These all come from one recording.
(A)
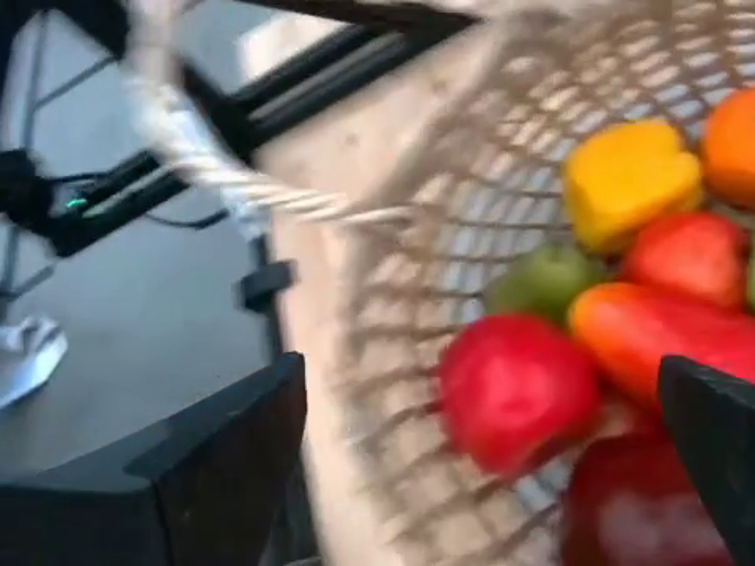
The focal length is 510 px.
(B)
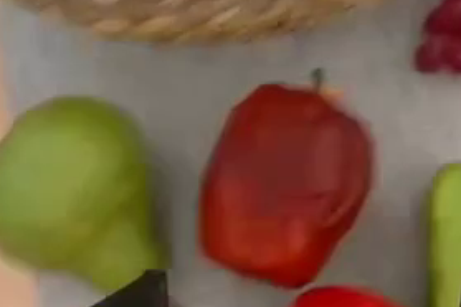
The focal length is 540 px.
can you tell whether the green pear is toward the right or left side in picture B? left
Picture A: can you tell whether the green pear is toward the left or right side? right
